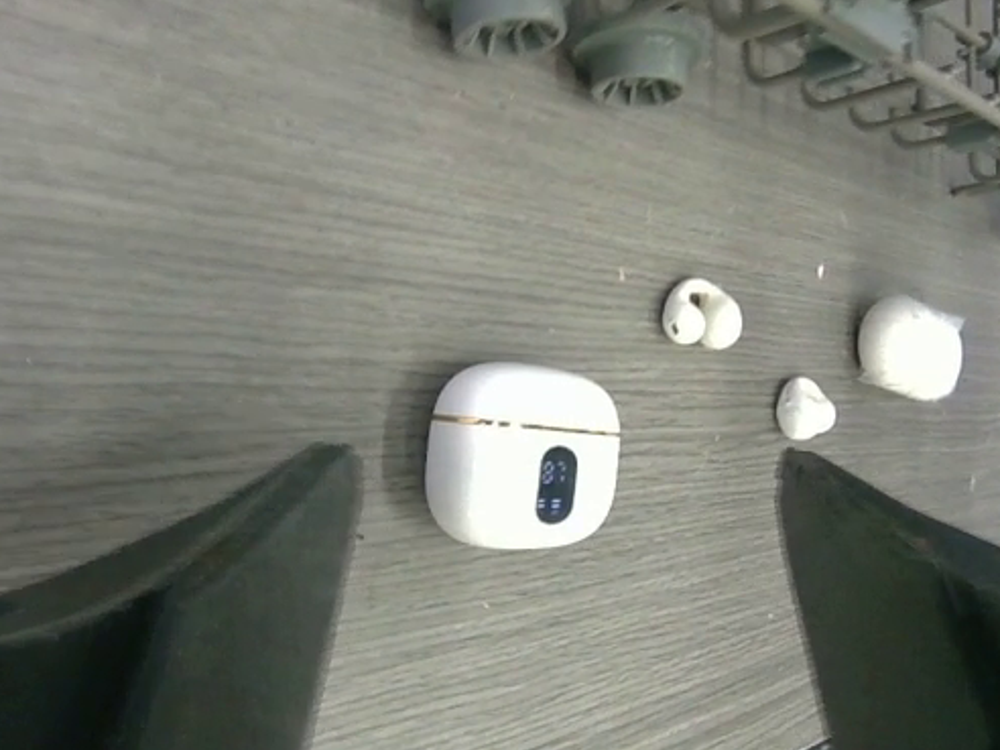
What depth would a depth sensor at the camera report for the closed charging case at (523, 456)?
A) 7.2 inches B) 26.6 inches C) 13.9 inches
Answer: A
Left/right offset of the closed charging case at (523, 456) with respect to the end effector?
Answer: 0.4 inches to the left
